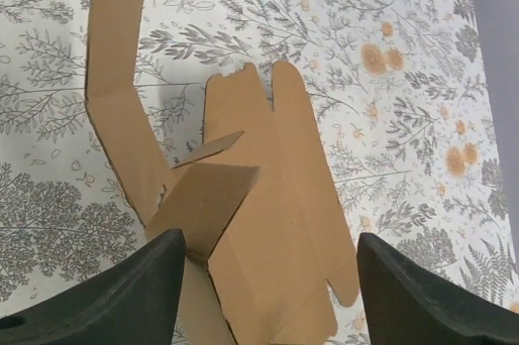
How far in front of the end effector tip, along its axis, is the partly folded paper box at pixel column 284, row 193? The approach depth from the fingertips to the partly folded paper box at pixel column 284, row 193 is about 178 mm.
